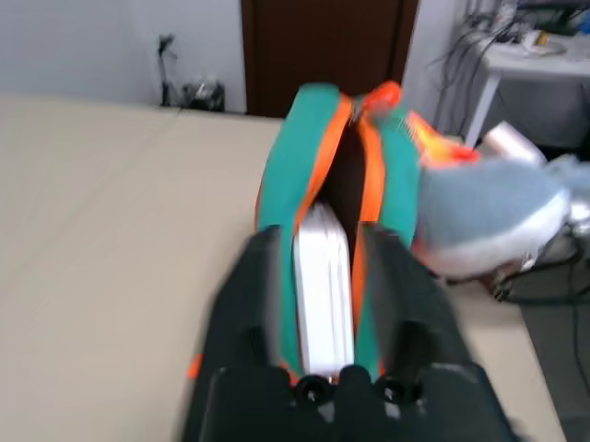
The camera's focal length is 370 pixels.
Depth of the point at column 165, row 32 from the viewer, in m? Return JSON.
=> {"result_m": 2.21}
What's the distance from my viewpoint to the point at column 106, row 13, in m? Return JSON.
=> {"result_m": 1.95}
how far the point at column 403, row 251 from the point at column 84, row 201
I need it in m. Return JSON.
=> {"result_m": 0.55}
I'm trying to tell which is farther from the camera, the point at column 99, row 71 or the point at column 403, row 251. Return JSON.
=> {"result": "point at column 99, row 71"}
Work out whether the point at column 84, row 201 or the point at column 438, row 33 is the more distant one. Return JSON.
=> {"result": "point at column 438, row 33"}
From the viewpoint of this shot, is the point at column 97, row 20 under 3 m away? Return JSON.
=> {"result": true}
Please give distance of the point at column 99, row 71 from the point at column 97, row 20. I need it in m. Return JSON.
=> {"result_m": 0.25}
